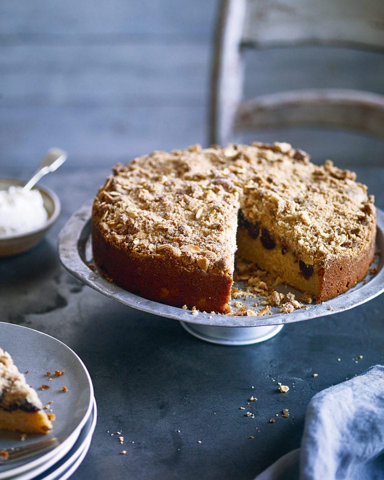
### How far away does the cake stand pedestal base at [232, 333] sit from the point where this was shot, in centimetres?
68.7 centimetres

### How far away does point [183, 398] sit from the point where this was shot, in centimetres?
63.5 centimetres

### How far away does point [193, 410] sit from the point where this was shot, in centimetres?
62.6 centimetres

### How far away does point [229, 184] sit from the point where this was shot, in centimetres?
74.2 centimetres

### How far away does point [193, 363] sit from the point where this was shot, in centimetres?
66.9 centimetres

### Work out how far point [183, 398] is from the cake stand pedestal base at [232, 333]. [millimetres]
78 millimetres

